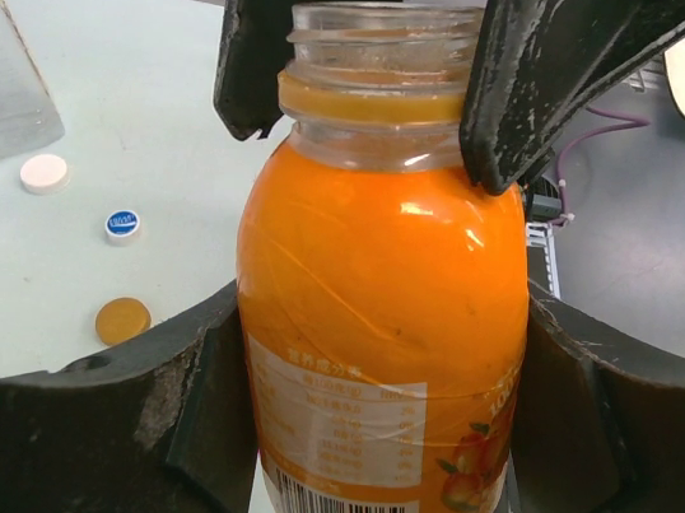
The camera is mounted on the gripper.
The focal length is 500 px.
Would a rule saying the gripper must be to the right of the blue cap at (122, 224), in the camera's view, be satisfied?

yes

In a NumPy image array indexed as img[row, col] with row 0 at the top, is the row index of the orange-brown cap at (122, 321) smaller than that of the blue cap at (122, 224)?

no

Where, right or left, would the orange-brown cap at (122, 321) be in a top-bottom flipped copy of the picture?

left

